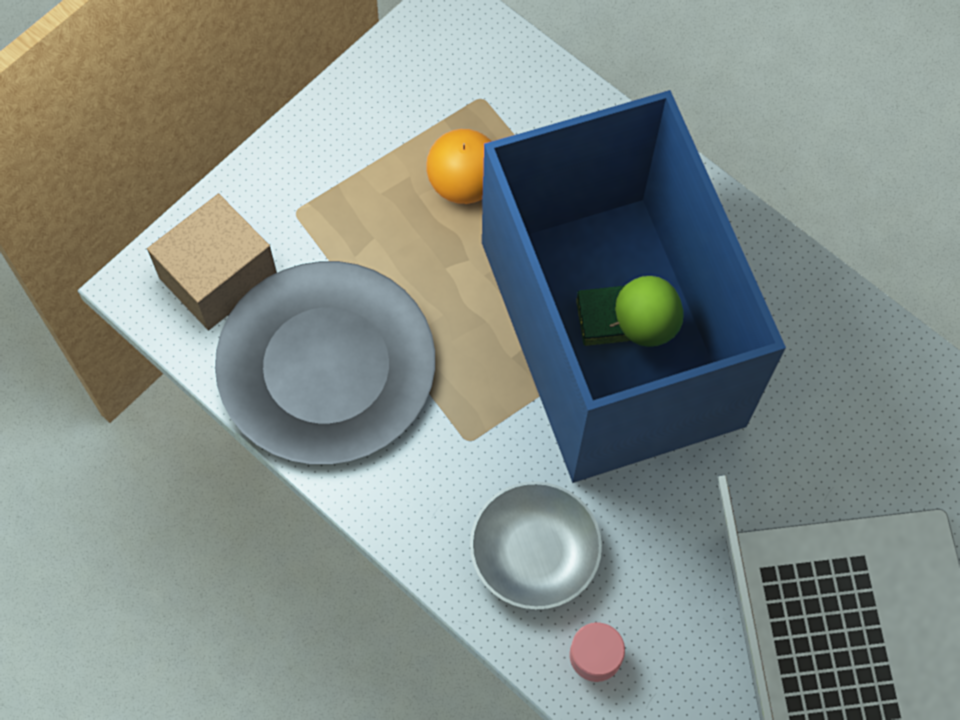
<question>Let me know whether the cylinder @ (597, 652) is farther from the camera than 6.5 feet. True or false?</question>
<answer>false</answer>
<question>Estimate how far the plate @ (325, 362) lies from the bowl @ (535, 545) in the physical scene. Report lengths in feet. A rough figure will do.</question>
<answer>~1 foot</answer>
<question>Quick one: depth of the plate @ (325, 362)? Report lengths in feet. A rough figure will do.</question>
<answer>~6 feet</answer>
